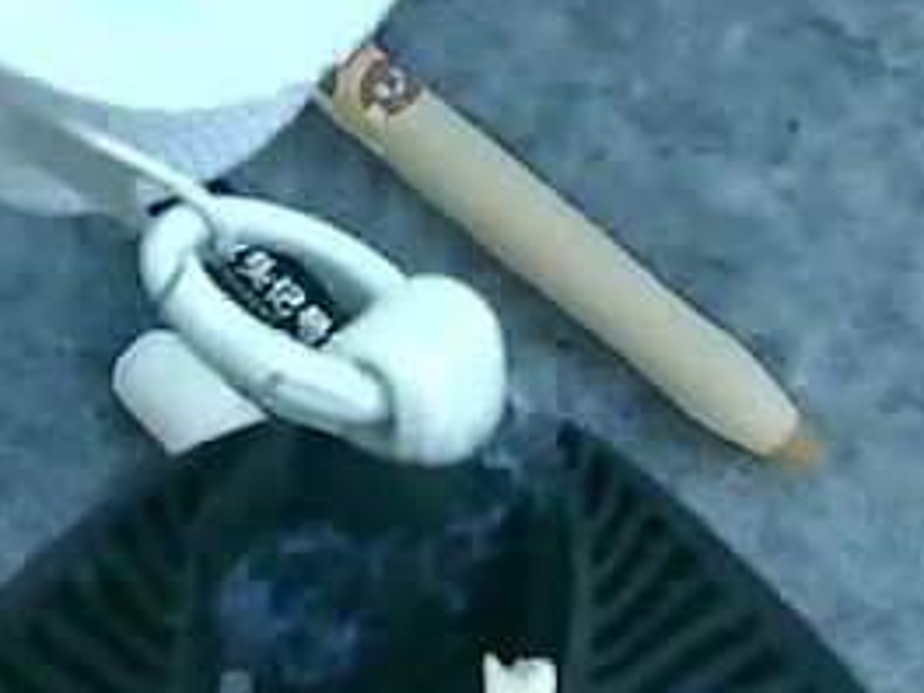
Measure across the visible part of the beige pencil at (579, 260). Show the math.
Actual size ≈ 1.1 cm
Opposite edges: (548, 299), (604, 231)
Apparent size = √((604 − 548)² + (299 − 231)²) = 88 px
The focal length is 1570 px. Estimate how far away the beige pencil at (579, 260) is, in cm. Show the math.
Distance from the camera = focal length × actual size ÷ apparent size = 1570 × 1.1 ÷ 88 = 19.6 cm
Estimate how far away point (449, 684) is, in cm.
11.3
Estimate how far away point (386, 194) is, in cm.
20.8
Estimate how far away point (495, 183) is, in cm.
20.1
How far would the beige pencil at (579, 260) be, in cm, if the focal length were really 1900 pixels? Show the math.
Distance from the camera = focal length × actual size ÷ apparent size = 1900 × 1.1 ÷ 88 = 23.8 cm
